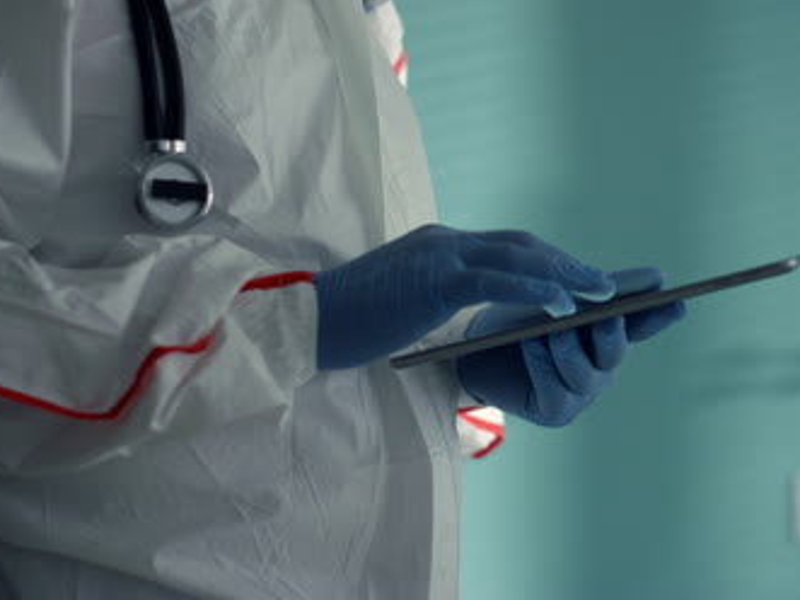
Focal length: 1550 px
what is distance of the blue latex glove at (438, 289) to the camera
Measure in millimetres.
It's roughly 874 mm from the lens.

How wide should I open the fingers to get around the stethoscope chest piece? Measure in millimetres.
Looks like 43 mm.

